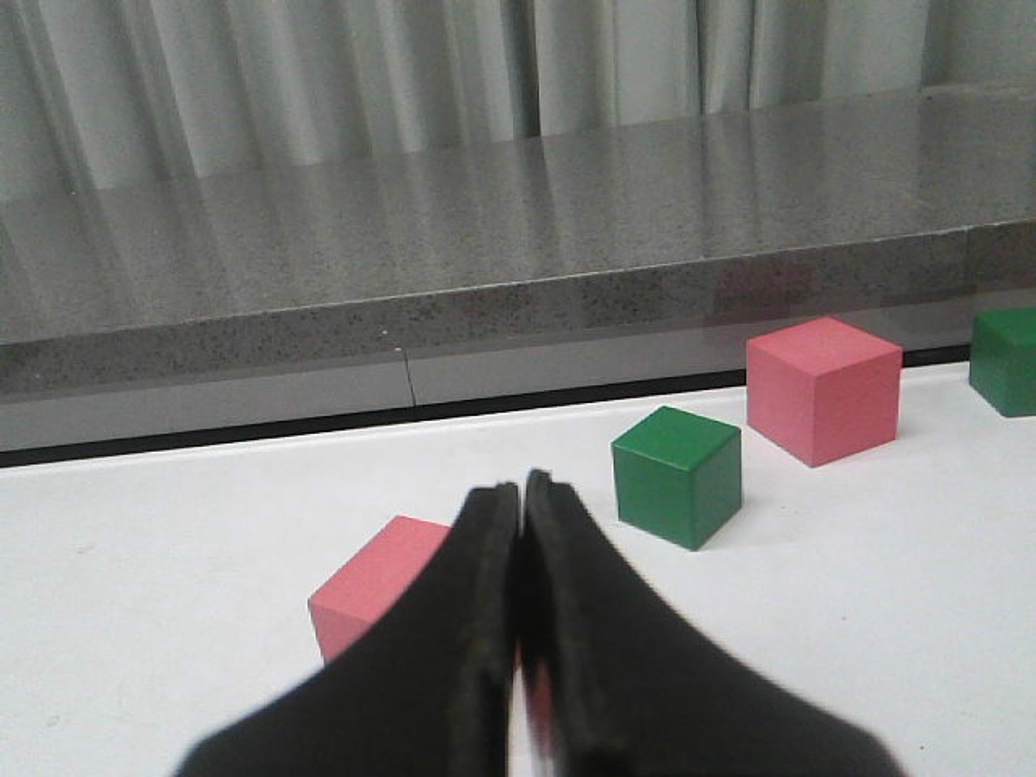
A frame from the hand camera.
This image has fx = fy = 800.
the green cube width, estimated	65 mm
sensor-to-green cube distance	387 mm
